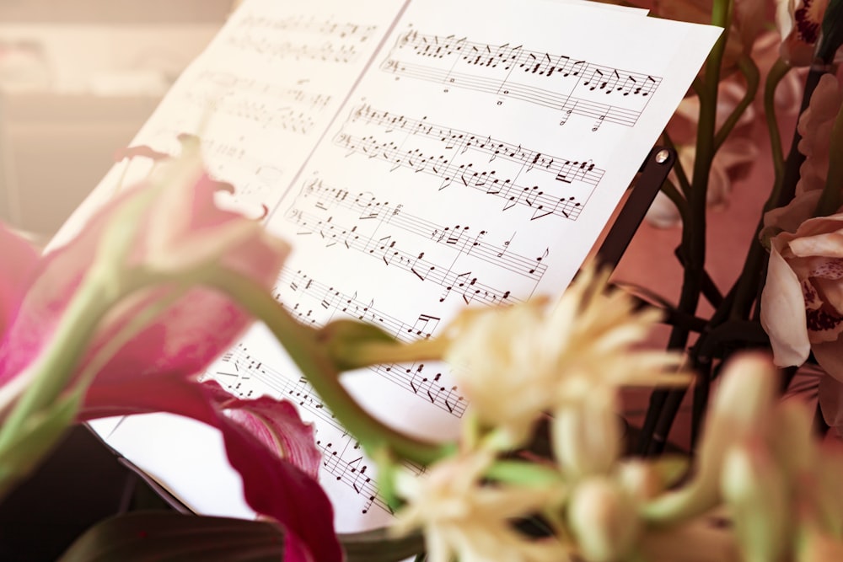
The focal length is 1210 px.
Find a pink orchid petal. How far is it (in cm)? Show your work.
Location: (784, 313)
Endpoints: (774, 247), (791, 364)
Span in the image = √((791 - 774)² + (364 - 247)²) = 118 px
True span ≈ 4.9 cm
Depth = focal length × true span / span in the image = 1210 × 4.9 / 118 = 50.2 cm
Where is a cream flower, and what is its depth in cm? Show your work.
Location: (552, 354)
Endpoints: (456, 376), (657, 318)
Span in the image = √((657 - 456)² + (376 - 318)²) = 209 px
True span ≈ 4.9 cm
Depth = focal length × true span / span in the image = 1210 × 4.9 / 209 = 28.4 cm
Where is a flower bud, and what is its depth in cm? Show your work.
Location: (587, 436)
Endpoints: (576, 479), (597, 393)
Span in the image = √((597 - 576)² + (479 - 393)²) = 89 px
True span ≈ 2.1 cm
Depth = focal length × true span / span in the image = 1210 × 2.1 / 89 = 28.6 cm
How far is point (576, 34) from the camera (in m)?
0.562
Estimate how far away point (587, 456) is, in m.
0.282
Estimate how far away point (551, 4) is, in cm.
58.1
